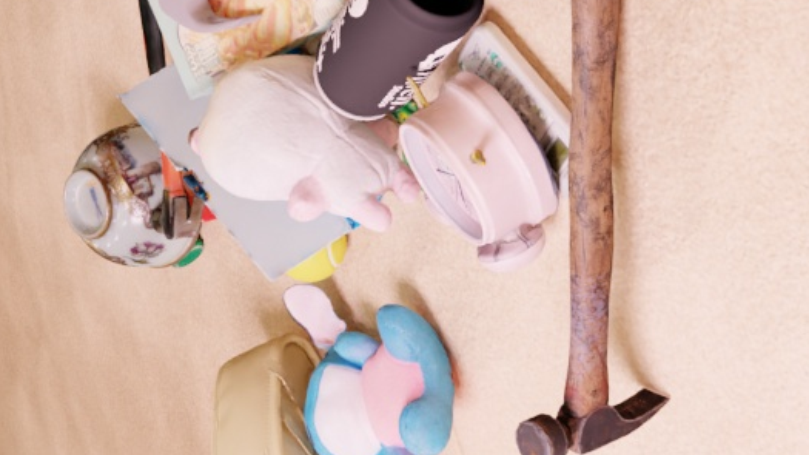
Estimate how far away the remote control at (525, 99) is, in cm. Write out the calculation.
Edge pixels: (469, 35), (569, 156)
Actual size across the line of sight ≈ 10.6 cm
Size in pixels = √((569 - 469)² + (156 - 35)²) = 157 px
Focal length ≈ 1410 px
Depth = focal length · actual size / size in pixels = 1410 · 10.6 / 157 = 95.2 cm
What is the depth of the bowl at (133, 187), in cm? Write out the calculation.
Edge pixels: (133, 124), (133, 266)
Actual size across the line of sight ≈ 14.7 cm
Size in pixels = 266 - 124 = 142 px
Depth = focal length · actual size / size in pixels = 1410 · 14.7 / 142 = 146.0 cm
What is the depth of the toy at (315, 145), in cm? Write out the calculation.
Edge pixels: (233, 68), (385, 232)
Actual size across the line of sight ≈ 17.1 cm
Size in pixels = √((385 - 233)² + (232 - 68)²) = 224 px
Depth = focal length · actual size / size in pixels = 1410 · 17.1 / 224 = 107.6 cm
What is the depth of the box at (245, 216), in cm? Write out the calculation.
Edge pixels: (127, 91), (313, 254)
Actual size across the line of sight ≈ 21.0 cm
Size in pixels = √((313 - 127)² + (254 - 91)²) = 247 px
Depth = focal length · actual size / size in pixels = 1410 · 21.0 / 247 = 119.9 cm
